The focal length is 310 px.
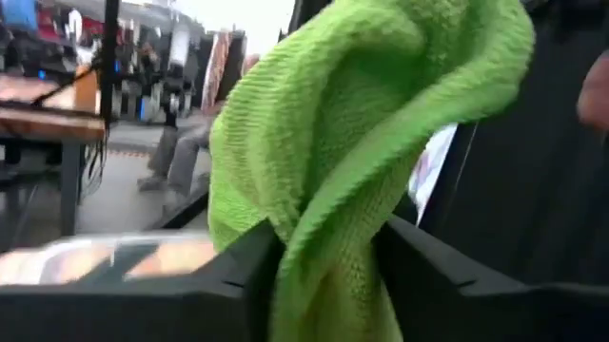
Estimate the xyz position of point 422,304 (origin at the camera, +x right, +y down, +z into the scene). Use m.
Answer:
(0.027, 0.031, 0.071)

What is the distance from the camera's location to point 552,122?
1.325 meters

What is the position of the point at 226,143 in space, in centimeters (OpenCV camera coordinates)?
(-2.4, -0.9, 9.2)

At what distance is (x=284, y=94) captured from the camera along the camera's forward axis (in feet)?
0.262

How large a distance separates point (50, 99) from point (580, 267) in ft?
7.661

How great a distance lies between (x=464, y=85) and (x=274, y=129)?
48 mm

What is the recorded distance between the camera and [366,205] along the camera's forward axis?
8.2 centimetres

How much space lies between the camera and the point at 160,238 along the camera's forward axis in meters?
0.280

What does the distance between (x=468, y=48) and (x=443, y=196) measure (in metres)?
1.918

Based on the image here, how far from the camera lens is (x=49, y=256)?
21.9 cm

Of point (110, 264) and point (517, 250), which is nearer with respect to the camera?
point (110, 264)

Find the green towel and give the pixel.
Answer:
[324, 252]

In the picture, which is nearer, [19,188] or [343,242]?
[343,242]

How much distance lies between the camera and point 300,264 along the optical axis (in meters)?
0.080

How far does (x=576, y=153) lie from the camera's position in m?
1.261

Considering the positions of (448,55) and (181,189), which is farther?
(181,189)

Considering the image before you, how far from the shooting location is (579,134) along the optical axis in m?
1.247

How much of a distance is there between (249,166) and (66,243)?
0.230 meters
